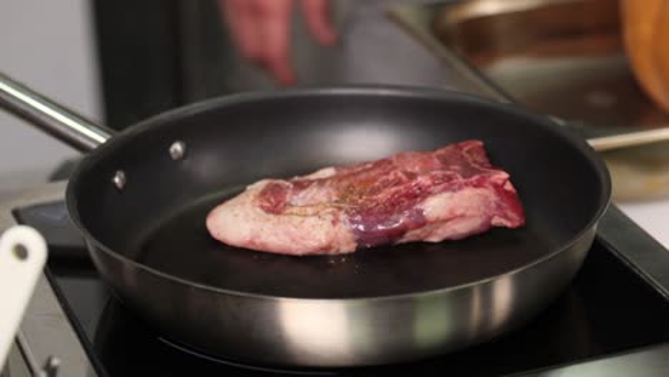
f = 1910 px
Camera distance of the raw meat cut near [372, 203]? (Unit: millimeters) 989 mm.
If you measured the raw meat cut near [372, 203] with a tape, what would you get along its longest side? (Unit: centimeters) 16.1 cm.
